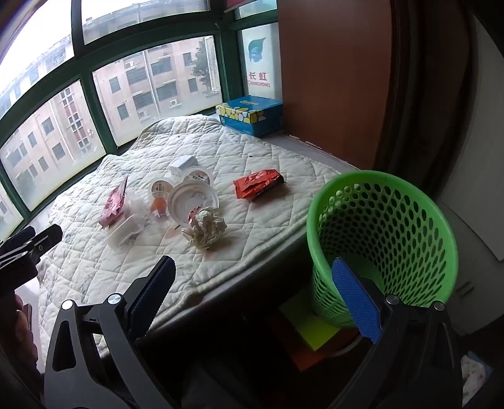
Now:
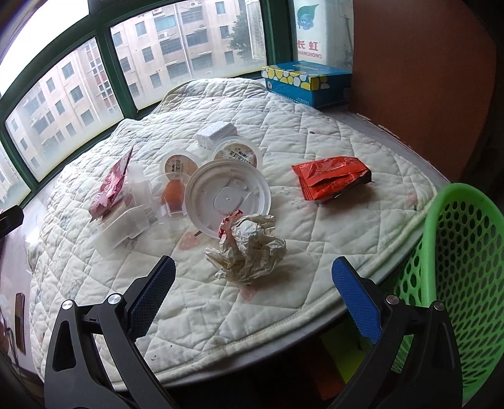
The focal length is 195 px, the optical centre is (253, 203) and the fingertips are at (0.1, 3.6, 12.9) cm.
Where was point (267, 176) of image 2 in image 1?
[218, 190]
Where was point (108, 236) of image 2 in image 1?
[115, 237]
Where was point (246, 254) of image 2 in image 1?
[203, 227]
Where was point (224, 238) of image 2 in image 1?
[191, 221]
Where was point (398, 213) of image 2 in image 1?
[306, 200]
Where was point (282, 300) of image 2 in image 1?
[228, 256]
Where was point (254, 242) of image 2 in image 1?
[206, 220]
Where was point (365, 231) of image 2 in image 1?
[280, 213]
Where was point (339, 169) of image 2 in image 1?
[260, 178]
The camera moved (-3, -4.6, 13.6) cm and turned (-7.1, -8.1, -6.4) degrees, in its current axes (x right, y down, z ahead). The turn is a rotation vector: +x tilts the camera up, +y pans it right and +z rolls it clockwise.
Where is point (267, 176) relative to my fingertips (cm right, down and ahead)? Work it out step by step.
In image 1: (218, 190)
Lens distortion: too large to triangulate
Estimated depth ≈ 26.4 cm
Right of the camera = (x - centre x) · depth / focal length = (267 - 253) · 26.4 / 195 = 1.9 cm
Down from the camera = (y - centre y) · depth / focal length = (176 - 203) · 26.4 / 195 = -3.7 cm
Offset = (right, down, depth) - fingertips = (1.9, -3.7, 26.4) - (0.1, 3.6, 12.9) = (1.8, -7.3, 13.5) cm
If I closed now, would that point be between the fingertips? no
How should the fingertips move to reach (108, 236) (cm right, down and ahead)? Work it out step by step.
In image 1: (115, 237)
Lens distortion: too large to triangulate
Estimated depth ≈ 17.7 cm
Right of the camera ≈ -16.8 cm
Down from the camera ≈ 3.9 cm
Offset = (right, down, depth) - fingertips = (-16.8, 3.9, 17.7) - (0.1, 3.6, 12.9) = (-16.9, 0.3, 4.8) cm
If I closed now, would that point be between the fingertips? no
